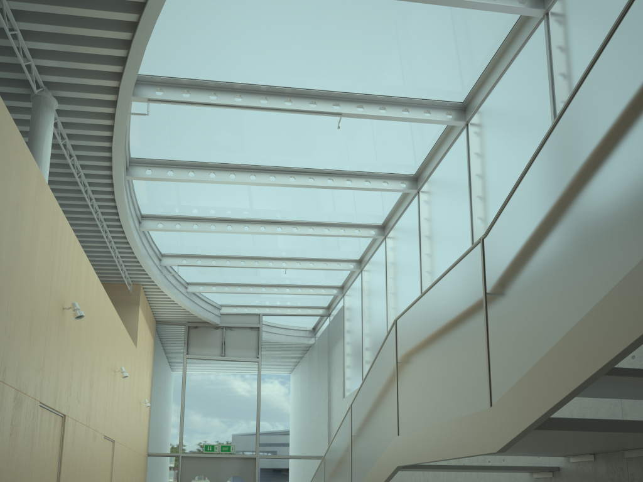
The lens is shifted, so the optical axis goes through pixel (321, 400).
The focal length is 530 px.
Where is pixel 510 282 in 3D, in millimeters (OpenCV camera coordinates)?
(982, -614, 2776)

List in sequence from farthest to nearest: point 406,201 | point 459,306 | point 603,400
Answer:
1. point 406,201
2. point 603,400
3. point 459,306

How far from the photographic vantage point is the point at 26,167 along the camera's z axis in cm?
457

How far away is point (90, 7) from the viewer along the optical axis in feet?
15.1

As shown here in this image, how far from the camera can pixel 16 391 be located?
14.9ft

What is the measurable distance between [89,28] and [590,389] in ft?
17.2

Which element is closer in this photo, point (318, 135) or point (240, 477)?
point (318, 135)

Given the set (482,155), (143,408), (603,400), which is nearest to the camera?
(603,400)

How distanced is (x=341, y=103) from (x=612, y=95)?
17.2 feet

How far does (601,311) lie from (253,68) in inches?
219

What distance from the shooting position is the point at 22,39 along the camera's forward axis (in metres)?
4.86

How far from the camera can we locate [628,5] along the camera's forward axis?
2.02 meters

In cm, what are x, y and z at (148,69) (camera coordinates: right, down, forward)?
(-194, -371, 598)

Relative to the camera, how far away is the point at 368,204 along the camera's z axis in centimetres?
940

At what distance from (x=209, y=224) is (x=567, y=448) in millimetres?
7750

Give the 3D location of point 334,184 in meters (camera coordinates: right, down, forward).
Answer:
(0.20, -3.37, 8.32)

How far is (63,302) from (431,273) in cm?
499

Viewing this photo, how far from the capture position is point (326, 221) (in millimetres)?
9930

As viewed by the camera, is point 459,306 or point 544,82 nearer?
point 459,306

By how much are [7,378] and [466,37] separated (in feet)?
19.0

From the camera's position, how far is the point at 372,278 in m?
11.0

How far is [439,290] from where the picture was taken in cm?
368

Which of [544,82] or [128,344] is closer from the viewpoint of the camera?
[544,82]
